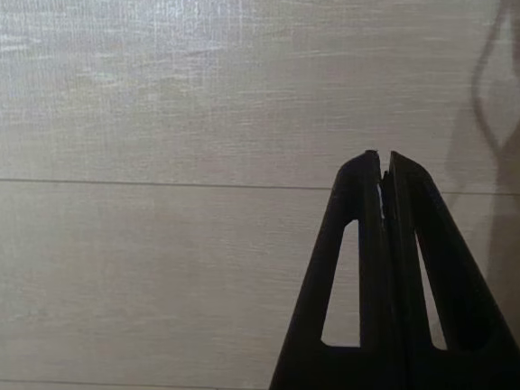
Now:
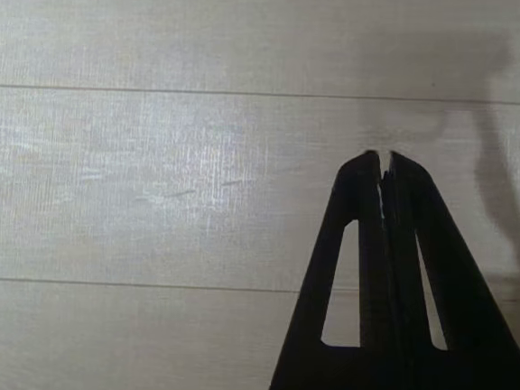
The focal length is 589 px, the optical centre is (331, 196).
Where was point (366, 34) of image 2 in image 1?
out of view
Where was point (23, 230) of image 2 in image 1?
out of view
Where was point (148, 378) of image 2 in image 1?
[121, 284]
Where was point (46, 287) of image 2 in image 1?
out of view
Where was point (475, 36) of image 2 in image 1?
out of view
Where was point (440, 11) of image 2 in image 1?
out of view
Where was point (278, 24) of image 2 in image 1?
out of view
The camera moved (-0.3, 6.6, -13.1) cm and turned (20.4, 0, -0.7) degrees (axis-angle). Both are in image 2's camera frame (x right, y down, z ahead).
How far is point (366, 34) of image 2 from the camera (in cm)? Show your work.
Same point in image 1: out of view, so can't triangulate
Depth ≈ 59.2 cm
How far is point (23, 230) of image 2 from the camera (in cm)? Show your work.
Same point in image 1: out of view, so can't triangulate
Depth ≈ 59.0 cm
